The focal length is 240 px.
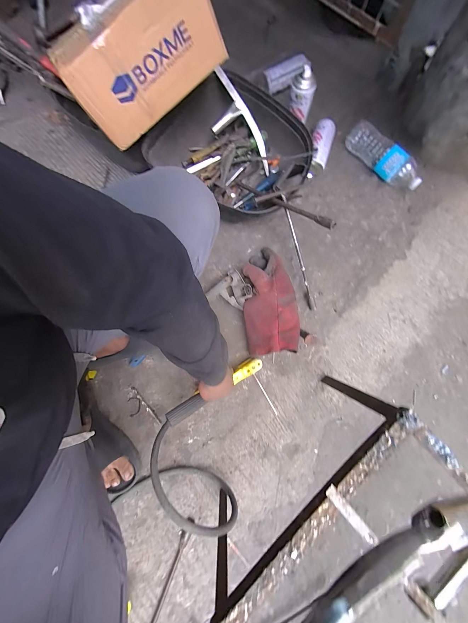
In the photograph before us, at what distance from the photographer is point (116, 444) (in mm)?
559

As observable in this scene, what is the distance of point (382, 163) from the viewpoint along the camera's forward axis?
721mm

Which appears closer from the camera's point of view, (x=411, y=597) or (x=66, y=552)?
(x=66, y=552)

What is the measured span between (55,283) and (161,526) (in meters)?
0.648

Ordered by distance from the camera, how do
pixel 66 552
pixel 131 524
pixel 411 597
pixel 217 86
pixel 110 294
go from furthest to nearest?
pixel 217 86 → pixel 131 524 → pixel 411 597 → pixel 66 552 → pixel 110 294

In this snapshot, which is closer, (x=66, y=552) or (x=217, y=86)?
(x=66, y=552)

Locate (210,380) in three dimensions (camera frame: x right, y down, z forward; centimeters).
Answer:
(-3.7, 11.0, 38.2)

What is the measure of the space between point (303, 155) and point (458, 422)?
764 millimetres

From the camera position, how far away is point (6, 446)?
19.3 centimetres

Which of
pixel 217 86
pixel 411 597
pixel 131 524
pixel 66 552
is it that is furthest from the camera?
pixel 217 86

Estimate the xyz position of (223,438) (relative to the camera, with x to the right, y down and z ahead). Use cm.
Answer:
(-2.6, 31.3, 59.2)

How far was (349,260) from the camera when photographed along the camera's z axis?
70.5 cm

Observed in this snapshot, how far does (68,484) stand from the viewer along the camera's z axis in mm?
320

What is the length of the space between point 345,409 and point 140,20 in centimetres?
90.7

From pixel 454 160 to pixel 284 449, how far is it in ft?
3.086

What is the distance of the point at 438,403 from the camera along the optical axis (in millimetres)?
607

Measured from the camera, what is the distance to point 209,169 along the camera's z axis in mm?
732

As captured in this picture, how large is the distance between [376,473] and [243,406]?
1.133 feet

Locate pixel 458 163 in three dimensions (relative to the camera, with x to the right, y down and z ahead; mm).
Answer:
(650, -427, 697)

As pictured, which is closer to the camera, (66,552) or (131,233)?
(131,233)

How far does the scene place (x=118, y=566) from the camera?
11.86 inches

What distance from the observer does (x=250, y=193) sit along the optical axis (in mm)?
687

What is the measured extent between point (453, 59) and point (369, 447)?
2.972ft
